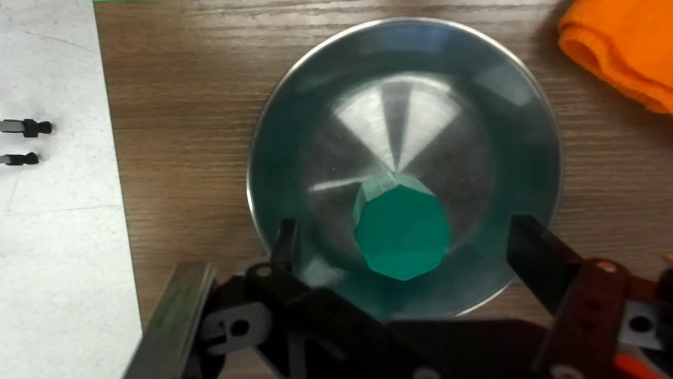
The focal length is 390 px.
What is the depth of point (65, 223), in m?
0.912
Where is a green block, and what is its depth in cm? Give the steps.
Location: (403, 230)
Edges: (356, 242), (442, 207)
Size in the image = √((442 - 356)² + (242 - 207)²) = 93 px
Actual size ≈ 3.4 cm
Depth = focal length · actual size / size in the image = 390 · 3.4 / 93 = 14.3 cm
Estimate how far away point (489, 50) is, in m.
0.156
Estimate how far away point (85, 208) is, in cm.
90.3
